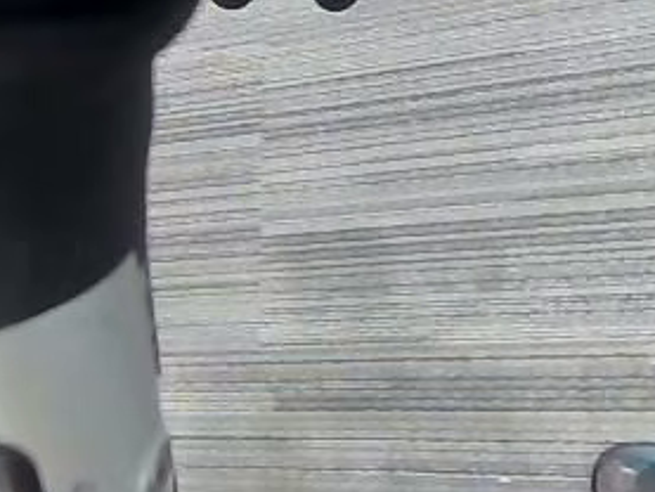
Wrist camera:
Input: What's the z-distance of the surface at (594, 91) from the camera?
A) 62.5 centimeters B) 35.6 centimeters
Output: A)
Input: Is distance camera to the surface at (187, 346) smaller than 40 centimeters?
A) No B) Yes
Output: A)
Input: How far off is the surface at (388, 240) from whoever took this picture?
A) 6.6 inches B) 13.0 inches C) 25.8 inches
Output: C)
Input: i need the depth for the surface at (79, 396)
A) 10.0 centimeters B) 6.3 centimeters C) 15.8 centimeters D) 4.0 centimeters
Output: B)
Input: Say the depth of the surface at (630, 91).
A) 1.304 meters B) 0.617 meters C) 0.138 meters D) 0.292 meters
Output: B)
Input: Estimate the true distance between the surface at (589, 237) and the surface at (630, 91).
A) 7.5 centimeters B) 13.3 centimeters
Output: B)
